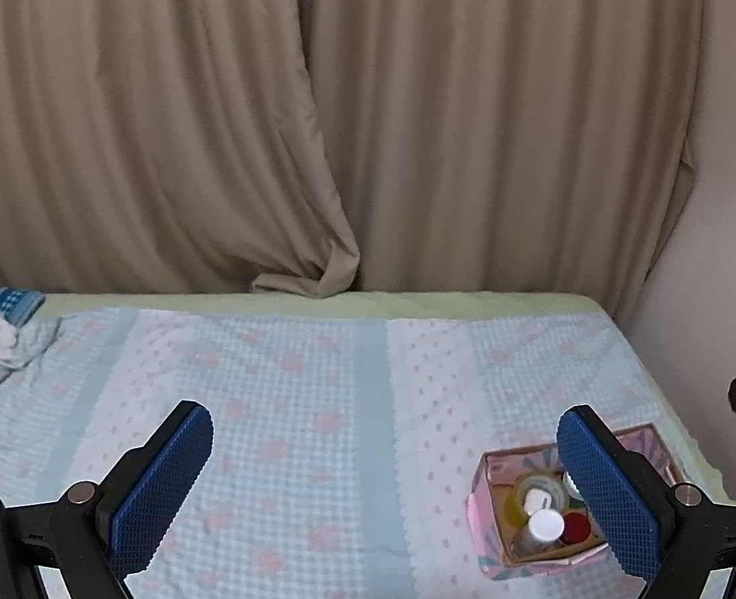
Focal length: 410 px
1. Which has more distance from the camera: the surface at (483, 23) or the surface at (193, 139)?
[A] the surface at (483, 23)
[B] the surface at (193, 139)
B
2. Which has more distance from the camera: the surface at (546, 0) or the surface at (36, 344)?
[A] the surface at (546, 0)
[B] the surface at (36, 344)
B
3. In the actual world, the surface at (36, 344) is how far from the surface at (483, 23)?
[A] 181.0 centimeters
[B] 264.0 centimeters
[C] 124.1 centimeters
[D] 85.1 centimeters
C
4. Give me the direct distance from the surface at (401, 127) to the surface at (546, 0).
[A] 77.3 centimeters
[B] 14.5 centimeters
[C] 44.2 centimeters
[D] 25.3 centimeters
C
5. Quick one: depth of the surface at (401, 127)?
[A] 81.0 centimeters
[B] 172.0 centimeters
A
